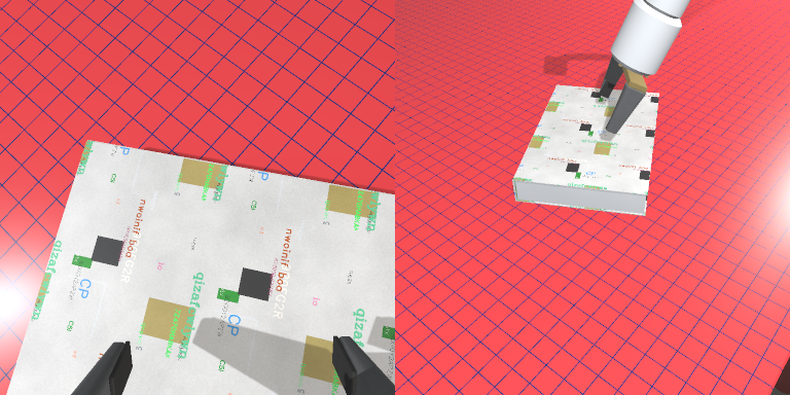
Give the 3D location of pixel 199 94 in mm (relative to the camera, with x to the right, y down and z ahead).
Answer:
(2, -73, 219)

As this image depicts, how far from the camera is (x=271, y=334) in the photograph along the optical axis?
0.492 feet

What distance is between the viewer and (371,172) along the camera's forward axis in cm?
18.7

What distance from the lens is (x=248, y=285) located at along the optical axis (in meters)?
0.16

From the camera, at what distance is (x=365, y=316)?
0.14m

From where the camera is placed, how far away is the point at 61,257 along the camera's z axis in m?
0.18

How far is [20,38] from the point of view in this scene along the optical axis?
25.4cm

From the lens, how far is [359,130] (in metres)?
0.19

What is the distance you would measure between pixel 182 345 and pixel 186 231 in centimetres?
5.7

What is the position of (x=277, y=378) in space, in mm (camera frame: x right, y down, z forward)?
(38, 86, 145)

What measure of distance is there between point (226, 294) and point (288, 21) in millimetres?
193

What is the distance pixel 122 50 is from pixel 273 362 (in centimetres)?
22.8

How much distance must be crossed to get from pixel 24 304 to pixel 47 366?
57 mm

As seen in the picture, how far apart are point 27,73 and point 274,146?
194mm

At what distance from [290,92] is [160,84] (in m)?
0.09

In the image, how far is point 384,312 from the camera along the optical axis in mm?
143

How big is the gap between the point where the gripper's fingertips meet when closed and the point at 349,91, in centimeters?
17.7

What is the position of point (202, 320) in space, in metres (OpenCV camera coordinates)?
(0.003, 0.062, 0.157)

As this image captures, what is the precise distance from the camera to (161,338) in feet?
0.52
